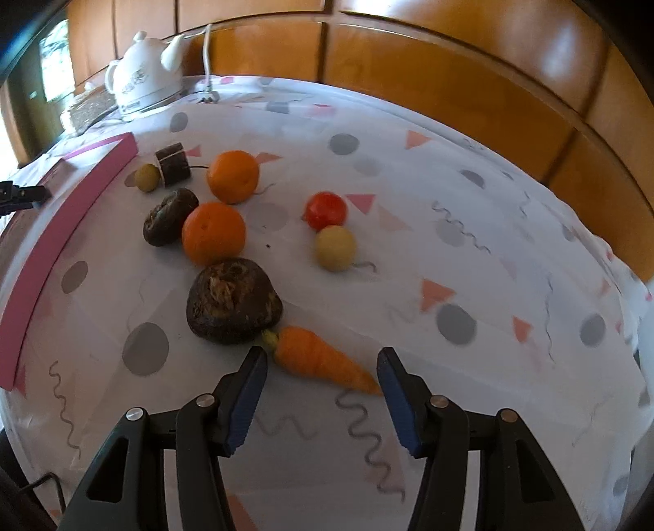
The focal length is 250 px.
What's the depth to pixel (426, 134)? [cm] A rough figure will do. roughly 20cm
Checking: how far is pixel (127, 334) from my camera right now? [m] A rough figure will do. roughly 0.11m
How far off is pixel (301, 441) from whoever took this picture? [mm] roughly 100mm
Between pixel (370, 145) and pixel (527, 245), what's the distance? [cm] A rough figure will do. roughly 19cm
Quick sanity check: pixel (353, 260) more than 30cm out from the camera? no
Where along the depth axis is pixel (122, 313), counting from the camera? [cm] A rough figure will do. roughly 12cm
